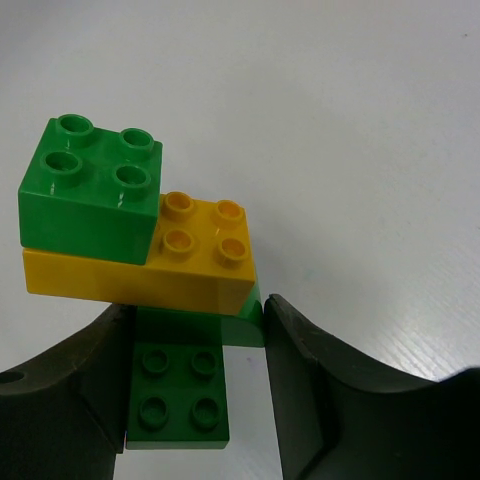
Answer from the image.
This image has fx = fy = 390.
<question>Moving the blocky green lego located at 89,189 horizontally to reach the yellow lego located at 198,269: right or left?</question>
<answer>right</answer>
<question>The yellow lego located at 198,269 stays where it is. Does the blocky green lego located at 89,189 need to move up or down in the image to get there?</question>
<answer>down</answer>
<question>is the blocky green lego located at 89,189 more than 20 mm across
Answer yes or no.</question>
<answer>Yes.</answer>
